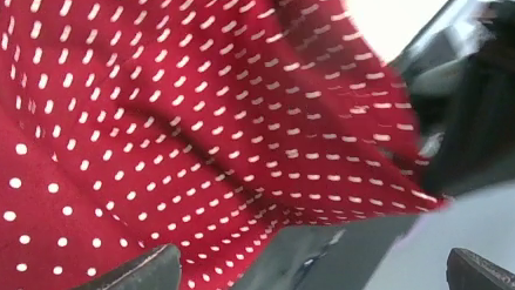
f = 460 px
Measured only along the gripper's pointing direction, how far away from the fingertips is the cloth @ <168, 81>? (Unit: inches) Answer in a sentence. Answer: Along where the gripper points, the separation between its tips and the cloth @ <168, 81> is 5.3 in.
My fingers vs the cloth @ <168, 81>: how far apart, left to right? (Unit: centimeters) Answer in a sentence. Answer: Relative to the jaws, the side-to-side position of the cloth @ <168, 81> is 8.3 cm to the left.
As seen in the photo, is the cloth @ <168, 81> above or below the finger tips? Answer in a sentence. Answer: The cloth @ <168, 81> appears above the finger tips in the photo.
